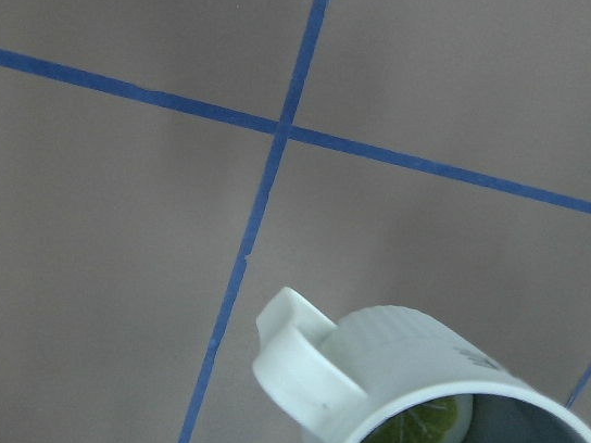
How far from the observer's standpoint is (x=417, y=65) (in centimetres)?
35.2

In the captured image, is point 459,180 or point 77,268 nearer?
point 77,268

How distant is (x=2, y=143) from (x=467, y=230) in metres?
0.348

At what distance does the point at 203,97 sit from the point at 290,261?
0.142 m

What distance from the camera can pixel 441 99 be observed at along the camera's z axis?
366 mm

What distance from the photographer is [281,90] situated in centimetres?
33.8

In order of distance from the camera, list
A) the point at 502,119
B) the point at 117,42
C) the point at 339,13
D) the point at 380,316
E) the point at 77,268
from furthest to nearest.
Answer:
the point at 502,119
the point at 77,268
the point at 339,13
the point at 117,42
the point at 380,316

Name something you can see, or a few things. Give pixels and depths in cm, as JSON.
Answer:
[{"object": "cup", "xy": [410, 362], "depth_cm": 16.4}, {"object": "lemon", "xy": [420, 428], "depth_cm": 21.2}]

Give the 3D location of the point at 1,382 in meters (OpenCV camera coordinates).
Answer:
(-0.226, 0.124, 0.382)

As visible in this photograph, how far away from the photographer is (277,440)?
47.3 centimetres

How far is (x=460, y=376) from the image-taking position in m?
0.153

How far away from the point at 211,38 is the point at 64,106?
10.1 centimetres

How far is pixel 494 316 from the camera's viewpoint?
1.534 ft

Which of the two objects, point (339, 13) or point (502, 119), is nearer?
point (339, 13)

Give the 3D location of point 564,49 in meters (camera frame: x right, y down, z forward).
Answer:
(0.196, -0.125, 0.371)

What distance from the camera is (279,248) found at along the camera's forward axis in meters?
0.388

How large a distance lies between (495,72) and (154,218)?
266mm

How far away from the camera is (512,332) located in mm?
481
